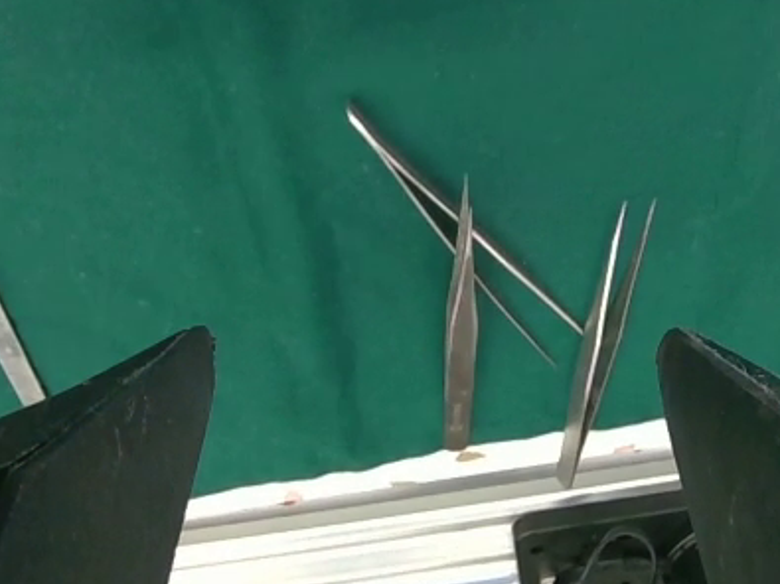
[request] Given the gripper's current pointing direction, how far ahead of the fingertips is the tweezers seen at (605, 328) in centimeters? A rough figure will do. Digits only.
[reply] 8
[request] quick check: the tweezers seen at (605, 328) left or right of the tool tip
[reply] right
